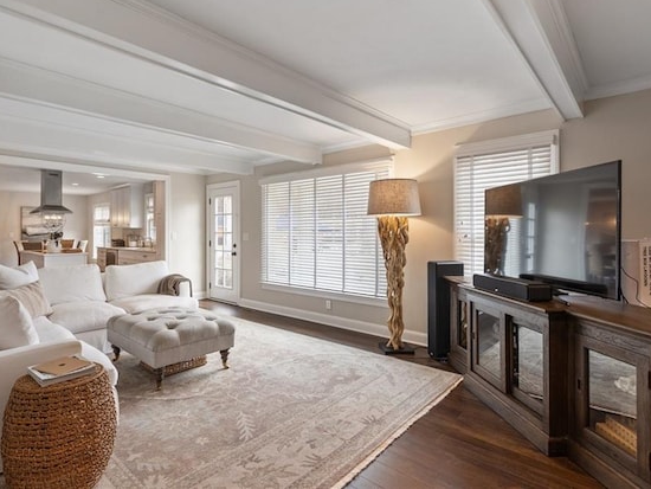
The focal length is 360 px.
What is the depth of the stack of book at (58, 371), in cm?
175.3
